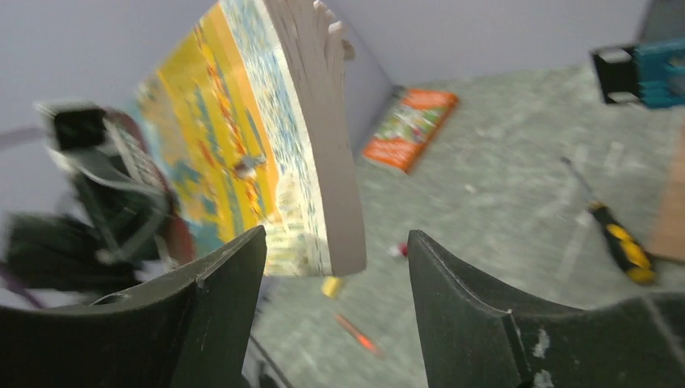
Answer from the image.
Measured across, the yellow-and-black screwdriver handle comes to 1.2 inches.
The orange pen appears at a camera distance of 23.4 inches.
